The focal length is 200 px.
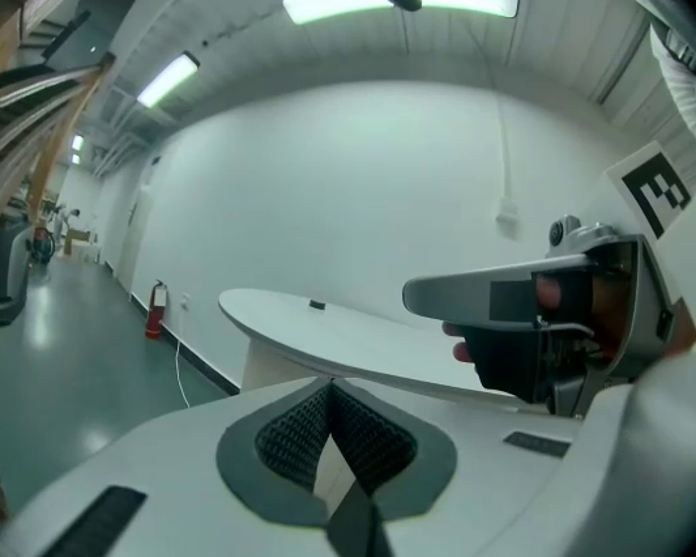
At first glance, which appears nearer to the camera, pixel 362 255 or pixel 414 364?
pixel 414 364

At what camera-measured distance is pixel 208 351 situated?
101.3cm

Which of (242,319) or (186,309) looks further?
(186,309)

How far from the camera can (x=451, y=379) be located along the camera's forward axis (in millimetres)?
256

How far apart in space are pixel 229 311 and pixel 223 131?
1887 mm

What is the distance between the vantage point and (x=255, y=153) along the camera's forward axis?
1.123m

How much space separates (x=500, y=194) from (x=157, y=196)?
285.1 centimetres

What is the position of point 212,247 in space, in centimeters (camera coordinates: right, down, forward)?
(-88.3, -20.7, 110.8)

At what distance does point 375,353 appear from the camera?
0.297 meters

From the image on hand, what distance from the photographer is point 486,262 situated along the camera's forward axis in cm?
73.3

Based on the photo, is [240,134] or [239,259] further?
[240,134]

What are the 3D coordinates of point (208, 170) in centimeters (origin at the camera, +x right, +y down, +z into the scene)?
(-110.3, -88.5, 124.7)

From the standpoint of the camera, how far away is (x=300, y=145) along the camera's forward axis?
3.375ft

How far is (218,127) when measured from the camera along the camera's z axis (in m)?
1.316

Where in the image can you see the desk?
(327, 330)

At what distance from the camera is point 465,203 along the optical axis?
0.778 meters

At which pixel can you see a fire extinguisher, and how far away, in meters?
[153,310], 1.041 meters

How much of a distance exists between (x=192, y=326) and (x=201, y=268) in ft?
1.318

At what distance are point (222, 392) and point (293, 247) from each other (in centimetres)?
94.3
